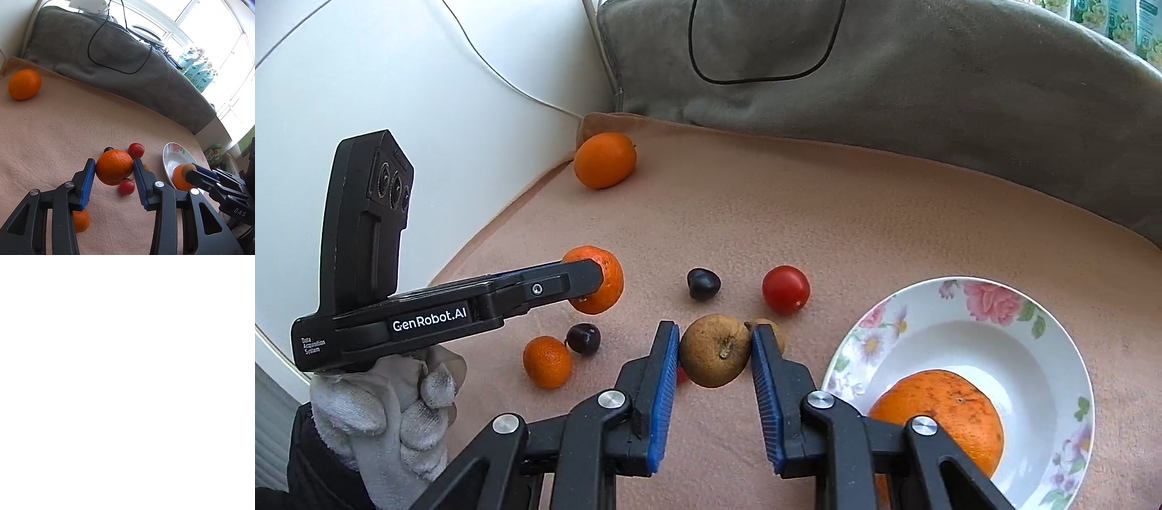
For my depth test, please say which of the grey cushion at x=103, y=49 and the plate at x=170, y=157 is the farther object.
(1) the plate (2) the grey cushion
(1) the plate
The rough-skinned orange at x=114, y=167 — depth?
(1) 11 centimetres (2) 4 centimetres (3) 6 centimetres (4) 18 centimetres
(1) 11 centimetres
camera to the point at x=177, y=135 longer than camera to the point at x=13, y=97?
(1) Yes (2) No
(1) Yes
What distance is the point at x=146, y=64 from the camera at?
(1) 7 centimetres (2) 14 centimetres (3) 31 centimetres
(3) 31 centimetres
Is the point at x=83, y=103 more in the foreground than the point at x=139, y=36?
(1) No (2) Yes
(2) Yes
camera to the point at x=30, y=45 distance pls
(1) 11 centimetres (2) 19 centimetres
(2) 19 centimetres
